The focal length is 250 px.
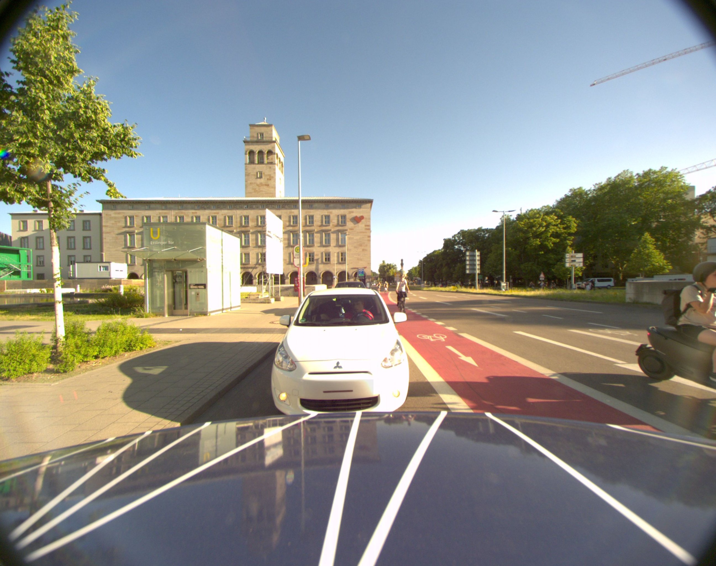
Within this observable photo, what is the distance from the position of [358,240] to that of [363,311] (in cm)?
5231

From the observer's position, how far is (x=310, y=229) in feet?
182

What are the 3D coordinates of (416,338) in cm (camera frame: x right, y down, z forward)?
(166, 154, 737)

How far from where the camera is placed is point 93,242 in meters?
58.3

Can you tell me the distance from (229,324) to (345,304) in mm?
7421

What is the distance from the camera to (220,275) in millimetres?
12514

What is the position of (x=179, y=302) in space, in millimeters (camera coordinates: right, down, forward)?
(-8877, 819, 12443)

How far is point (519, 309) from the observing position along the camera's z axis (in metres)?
13.0

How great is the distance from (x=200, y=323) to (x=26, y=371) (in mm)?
6336

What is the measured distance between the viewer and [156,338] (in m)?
7.26

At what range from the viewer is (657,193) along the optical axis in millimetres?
55291

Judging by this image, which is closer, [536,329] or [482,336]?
[482,336]

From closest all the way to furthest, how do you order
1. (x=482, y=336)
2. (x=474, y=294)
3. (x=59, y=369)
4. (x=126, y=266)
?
1. (x=59, y=369)
2. (x=482, y=336)
3. (x=474, y=294)
4. (x=126, y=266)

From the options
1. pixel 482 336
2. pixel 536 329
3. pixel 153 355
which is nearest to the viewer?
pixel 153 355

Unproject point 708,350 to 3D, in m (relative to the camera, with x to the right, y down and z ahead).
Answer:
(4.02, 0.74, 2.89)

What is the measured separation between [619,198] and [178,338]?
79.3m

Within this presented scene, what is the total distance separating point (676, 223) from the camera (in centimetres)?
5056

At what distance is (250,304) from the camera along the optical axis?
1857cm

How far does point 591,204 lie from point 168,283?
8033 cm

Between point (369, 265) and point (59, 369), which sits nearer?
point (59, 369)

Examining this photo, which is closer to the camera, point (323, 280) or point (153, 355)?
point (153, 355)

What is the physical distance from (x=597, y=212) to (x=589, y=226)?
5511mm

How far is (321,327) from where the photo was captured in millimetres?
4608
